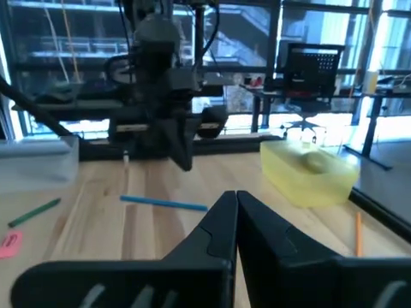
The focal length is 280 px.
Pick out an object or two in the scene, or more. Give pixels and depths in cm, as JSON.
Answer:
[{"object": "blue stick", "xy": [162, 203], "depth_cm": 49.5}]

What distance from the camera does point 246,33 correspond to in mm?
3394

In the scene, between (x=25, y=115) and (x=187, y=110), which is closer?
(x=187, y=110)

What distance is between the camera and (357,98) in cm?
277.1

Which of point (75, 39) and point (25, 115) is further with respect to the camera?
point (75, 39)

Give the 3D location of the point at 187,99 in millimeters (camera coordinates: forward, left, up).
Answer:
(433, 27, 85)

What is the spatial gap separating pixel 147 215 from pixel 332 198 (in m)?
0.327

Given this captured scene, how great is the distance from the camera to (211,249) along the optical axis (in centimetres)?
6.2

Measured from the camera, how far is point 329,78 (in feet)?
7.826

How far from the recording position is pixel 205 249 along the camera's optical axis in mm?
62

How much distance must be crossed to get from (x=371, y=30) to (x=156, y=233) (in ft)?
14.061

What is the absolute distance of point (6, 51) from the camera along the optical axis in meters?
3.169

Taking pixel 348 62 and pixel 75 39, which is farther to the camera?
pixel 348 62

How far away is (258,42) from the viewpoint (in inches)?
135.78

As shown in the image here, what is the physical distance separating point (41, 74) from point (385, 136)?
448.6 cm

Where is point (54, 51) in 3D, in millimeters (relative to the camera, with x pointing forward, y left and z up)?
(3188, 1721, 1167)

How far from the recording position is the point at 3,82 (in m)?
0.593

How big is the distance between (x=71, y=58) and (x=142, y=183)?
10.553 feet
